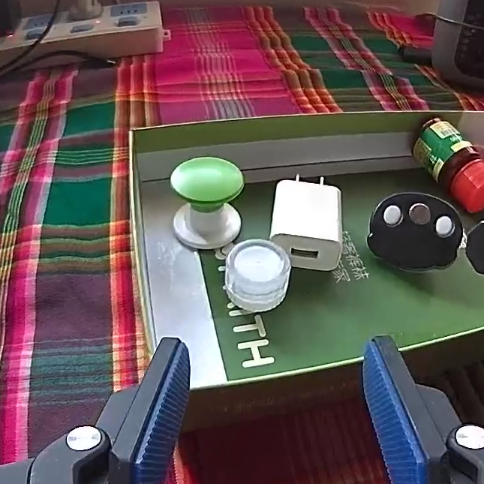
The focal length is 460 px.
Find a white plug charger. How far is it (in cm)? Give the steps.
Location: (308, 223)
Opposite edges: (303, 269), (310, 183)
Apparent span = √((310 - 303)² + (269 - 183)²) = 86 px
Physical span ≈ 4.2 cm
Distance = focal length × physical span / apparent span = 460 × 4.2 / 86 = 22.5 cm
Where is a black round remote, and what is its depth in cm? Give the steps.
Location: (416, 230)
Opposite edges: (414, 192), (414, 271)
Apparent span = 271 - 192 = 79 px
Physical span ≈ 3.9 cm
Distance = focal length × physical span / apparent span = 460 × 3.9 / 79 = 22.7 cm
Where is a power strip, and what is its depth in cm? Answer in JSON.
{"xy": [99, 42], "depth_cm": 34.7}
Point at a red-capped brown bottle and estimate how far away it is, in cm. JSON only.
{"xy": [454, 163], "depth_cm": 24.9}
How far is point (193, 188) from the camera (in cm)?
20.3
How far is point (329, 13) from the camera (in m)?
0.476
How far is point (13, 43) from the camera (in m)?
0.328
